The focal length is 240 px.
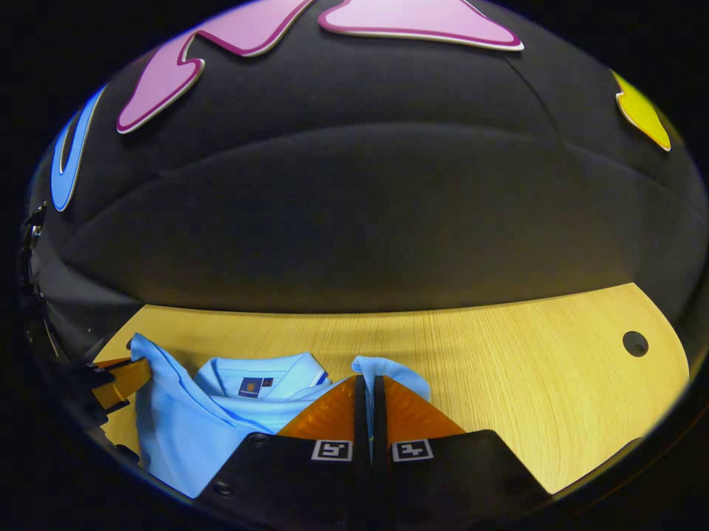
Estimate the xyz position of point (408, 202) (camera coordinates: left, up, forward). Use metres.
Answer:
(-0.042, 0.057, 0.177)

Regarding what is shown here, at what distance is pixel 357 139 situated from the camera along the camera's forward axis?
0.145 m

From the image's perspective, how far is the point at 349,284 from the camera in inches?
10.01

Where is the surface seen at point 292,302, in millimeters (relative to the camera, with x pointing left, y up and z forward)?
(80, -54, 294)

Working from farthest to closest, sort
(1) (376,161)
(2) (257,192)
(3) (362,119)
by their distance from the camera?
(2) (257,192)
(1) (376,161)
(3) (362,119)

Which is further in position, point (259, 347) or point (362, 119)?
point (259, 347)

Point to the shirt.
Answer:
(189, 435)

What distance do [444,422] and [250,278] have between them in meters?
0.256

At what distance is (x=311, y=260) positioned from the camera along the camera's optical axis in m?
0.234

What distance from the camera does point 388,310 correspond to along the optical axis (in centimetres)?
28.5

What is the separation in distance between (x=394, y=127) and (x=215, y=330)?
370 millimetres

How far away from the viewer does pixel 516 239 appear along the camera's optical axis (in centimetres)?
18.5

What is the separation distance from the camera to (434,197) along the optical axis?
0.560 ft

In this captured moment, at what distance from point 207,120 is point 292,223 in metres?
0.136

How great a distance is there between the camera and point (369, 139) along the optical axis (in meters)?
0.144

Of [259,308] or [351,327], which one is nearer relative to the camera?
[351,327]

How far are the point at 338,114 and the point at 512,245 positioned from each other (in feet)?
0.654

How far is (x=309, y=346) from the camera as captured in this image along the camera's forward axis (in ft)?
0.857
